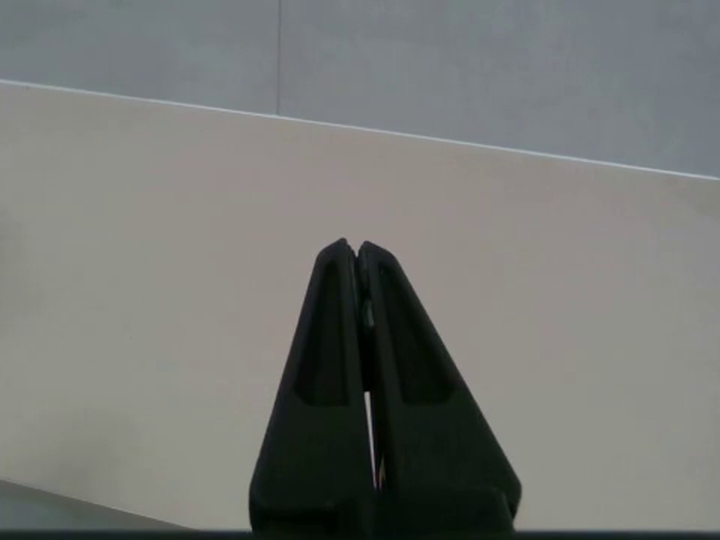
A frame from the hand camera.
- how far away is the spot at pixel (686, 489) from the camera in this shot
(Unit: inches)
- 13.0 in
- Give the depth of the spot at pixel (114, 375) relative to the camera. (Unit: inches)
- 13.4 in
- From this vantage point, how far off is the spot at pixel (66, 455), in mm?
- 295 mm
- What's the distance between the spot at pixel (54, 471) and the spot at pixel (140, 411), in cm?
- 6.0 cm
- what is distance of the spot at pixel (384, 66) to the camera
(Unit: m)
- 0.690 m
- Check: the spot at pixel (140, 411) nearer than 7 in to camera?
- No
